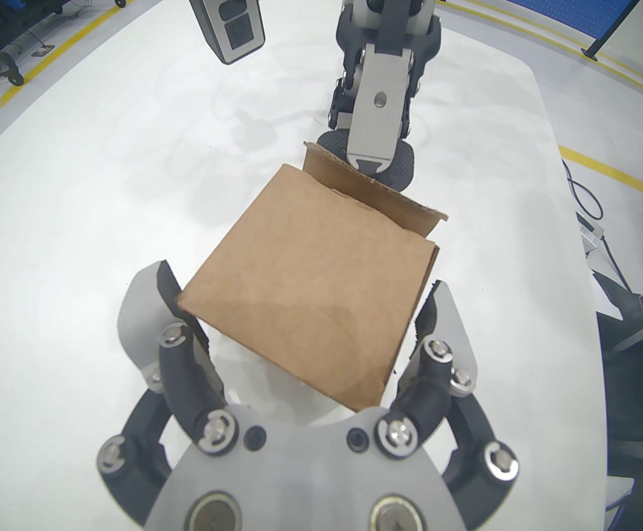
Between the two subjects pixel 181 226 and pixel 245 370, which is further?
pixel 181 226

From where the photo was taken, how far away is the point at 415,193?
0.747ft

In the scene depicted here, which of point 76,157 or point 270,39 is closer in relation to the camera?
point 76,157

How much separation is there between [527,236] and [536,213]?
3.7cm

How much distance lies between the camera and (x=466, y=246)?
8.30 inches

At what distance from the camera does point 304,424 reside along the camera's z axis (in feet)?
0.478

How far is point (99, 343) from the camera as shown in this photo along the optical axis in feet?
0.491

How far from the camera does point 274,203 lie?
0.111 metres

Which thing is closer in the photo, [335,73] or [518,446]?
[518,446]

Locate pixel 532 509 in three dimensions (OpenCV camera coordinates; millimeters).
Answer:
(150, 159, 136)

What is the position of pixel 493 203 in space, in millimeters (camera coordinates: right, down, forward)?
(188, -67, 235)

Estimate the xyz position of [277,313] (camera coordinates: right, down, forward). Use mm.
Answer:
(-11, 16, 91)

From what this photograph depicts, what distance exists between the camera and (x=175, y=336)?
0.263 ft

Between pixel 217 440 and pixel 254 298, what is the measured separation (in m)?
0.048

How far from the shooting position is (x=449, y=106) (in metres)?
0.287

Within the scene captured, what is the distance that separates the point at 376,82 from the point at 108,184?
219 mm

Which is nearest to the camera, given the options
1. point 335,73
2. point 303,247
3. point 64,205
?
point 303,247

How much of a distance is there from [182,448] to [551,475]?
0.246m

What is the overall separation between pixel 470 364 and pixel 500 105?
39.5 cm

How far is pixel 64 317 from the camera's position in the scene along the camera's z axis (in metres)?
0.153

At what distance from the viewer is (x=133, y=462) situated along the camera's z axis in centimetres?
6.0

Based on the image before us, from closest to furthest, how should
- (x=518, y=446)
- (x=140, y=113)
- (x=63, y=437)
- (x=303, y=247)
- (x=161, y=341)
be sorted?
(x=161, y=341)
(x=303, y=247)
(x=63, y=437)
(x=518, y=446)
(x=140, y=113)

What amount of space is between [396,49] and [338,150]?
0.164 feet
